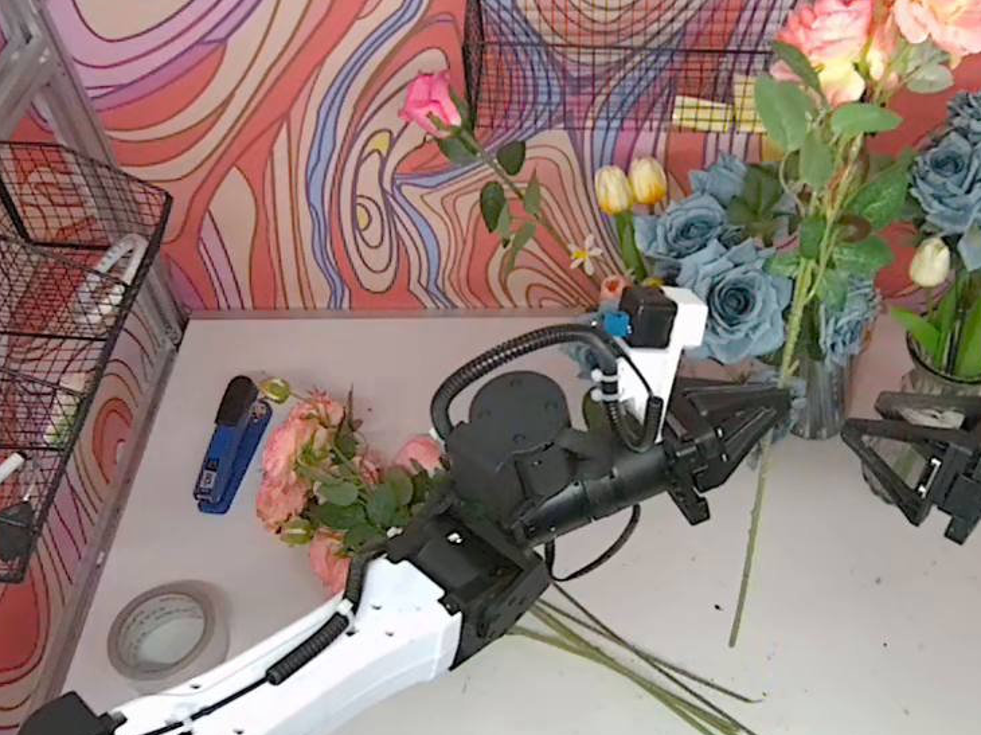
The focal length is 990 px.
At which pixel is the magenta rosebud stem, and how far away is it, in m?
(430, 98), 0.834 m
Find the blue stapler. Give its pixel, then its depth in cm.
(242, 417), 108.2 cm
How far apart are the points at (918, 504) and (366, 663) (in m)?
0.35
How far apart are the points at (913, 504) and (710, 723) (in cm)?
36.5
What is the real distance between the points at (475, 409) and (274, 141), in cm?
66.1
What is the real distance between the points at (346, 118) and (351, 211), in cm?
12.4
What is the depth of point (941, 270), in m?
0.86
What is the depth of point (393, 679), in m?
0.54
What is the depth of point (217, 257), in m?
1.20
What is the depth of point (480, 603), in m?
0.56
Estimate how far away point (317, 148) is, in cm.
108.9
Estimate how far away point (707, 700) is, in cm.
91.3
